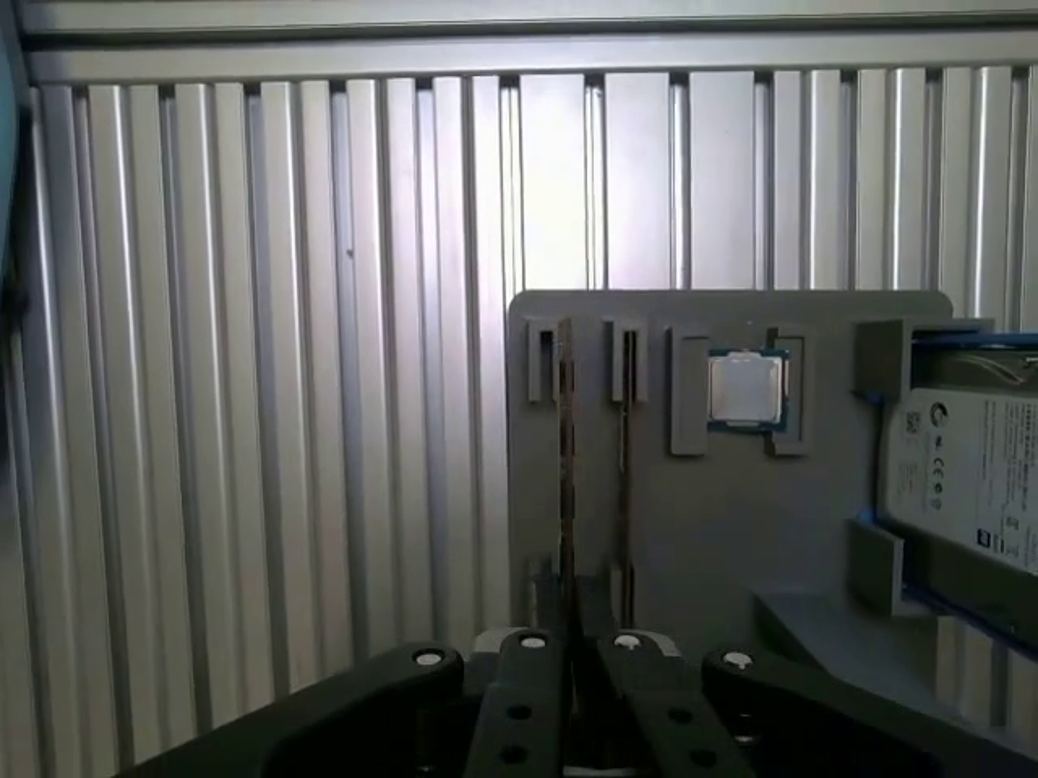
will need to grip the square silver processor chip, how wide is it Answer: My estimate is 1.3 inches.
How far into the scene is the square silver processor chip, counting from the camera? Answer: Looks like 11.3 inches.
